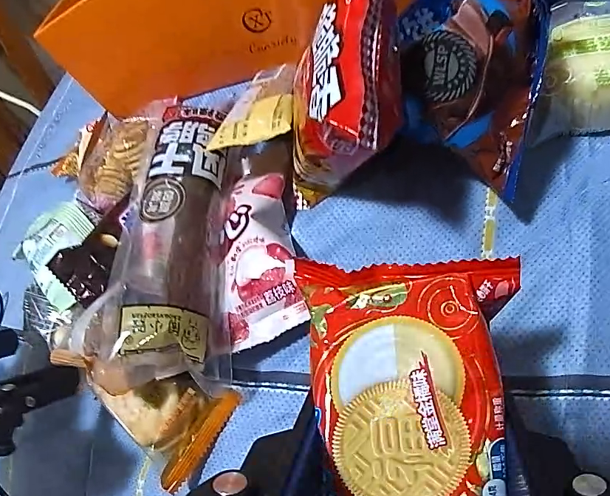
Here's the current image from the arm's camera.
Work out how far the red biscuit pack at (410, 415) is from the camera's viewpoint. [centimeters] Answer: The red biscuit pack at (410, 415) is at a depth of 9.2 cm.
